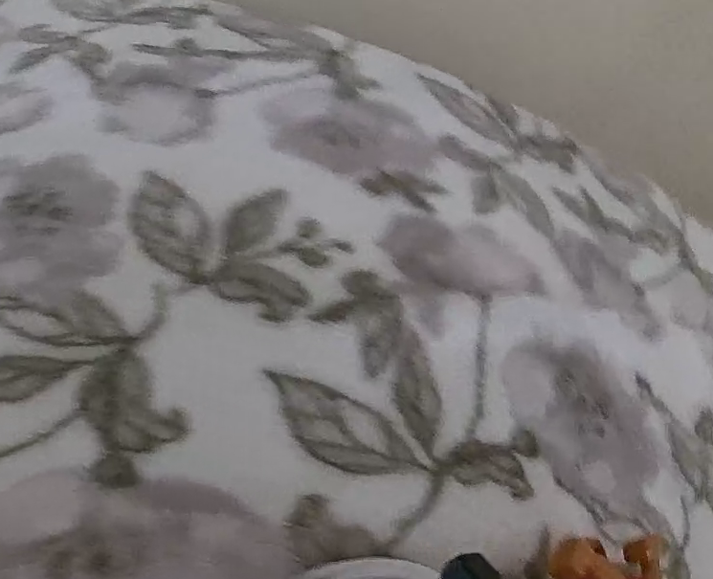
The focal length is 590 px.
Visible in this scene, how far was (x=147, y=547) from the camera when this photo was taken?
120mm

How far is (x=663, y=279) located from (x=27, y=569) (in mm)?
295

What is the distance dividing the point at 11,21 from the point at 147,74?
97 mm

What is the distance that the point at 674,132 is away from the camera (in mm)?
336

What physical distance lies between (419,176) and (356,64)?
0.278 ft

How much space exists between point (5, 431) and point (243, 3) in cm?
28.8

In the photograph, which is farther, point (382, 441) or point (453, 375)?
point (453, 375)

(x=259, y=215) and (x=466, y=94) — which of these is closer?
(x=259, y=215)

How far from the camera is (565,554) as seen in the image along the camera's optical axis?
0.140m

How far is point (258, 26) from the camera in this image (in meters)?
0.296

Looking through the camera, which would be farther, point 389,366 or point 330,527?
point 389,366

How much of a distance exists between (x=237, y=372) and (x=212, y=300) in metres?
0.026

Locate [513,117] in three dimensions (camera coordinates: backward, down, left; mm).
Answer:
(-312, -96, -90)

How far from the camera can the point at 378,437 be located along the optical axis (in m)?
0.170

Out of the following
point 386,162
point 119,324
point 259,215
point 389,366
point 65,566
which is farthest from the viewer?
point 386,162

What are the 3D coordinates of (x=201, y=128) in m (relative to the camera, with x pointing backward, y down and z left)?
(-0.230, -0.067, 0.060)

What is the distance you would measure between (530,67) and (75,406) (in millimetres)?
312

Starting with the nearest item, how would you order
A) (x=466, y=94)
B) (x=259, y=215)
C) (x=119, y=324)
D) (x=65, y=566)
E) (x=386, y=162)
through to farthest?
(x=65, y=566) → (x=119, y=324) → (x=259, y=215) → (x=386, y=162) → (x=466, y=94)

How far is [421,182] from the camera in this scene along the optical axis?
0.816 ft

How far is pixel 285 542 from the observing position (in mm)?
130

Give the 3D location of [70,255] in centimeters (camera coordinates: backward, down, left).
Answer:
(-17.5, -1.3, 9.1)

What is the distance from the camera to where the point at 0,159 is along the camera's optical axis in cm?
19.2

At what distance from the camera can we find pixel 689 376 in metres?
0.238
